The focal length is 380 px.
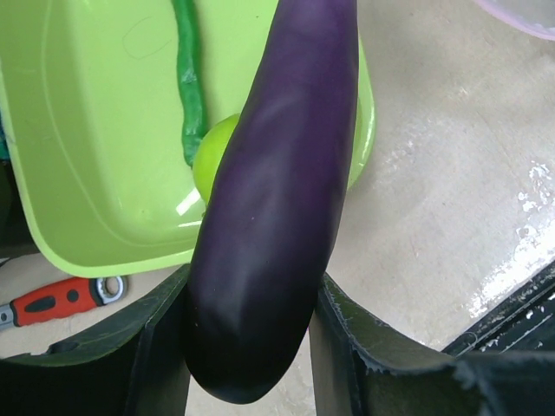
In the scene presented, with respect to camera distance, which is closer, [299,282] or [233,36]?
[299,282]

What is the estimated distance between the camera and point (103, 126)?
0.37 m

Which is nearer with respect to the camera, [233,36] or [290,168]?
[290,168]

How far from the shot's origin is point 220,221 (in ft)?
0.38

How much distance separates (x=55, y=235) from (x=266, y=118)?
25.1cm

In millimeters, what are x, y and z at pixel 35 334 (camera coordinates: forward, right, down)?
(382, -252, 131)

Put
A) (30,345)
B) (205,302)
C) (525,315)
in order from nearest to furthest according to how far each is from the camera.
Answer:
(205,302)
(525,315)
(30,345)

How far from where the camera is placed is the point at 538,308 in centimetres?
26.5

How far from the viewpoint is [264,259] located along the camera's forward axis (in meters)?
0.11

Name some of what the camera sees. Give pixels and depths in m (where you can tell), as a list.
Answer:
- lime-green tray [75, 251]: 0.293 m
- purple eggplant [284, 191]: 0.113 m
- long green pod [190, 87]: 0.324 m
- lime-green ball [212, 165]

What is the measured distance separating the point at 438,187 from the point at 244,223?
8.75 inches

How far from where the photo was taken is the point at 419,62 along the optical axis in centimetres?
29.5

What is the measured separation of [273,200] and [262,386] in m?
0.06

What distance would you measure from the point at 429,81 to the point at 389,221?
0.11 meters

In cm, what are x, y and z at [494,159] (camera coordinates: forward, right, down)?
(27.8, 16.2, -3.6)

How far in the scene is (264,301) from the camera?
0.354ft

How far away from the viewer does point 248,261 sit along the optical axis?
10.8cm

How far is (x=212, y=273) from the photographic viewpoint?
0.359 ft
